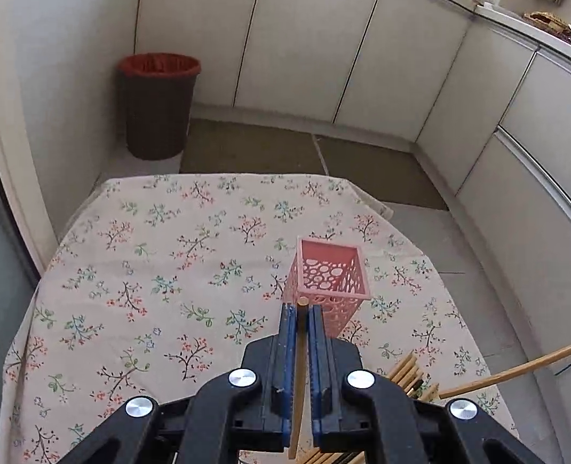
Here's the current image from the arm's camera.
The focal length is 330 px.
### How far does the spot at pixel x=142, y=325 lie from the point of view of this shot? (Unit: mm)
347 mm

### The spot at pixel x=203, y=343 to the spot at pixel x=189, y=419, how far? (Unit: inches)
12 in

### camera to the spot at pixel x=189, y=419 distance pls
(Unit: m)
0.06 m

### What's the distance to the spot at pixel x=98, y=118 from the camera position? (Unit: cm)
79 cm

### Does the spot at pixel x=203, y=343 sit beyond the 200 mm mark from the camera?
Yes

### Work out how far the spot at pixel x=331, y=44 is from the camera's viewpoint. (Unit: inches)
40 in

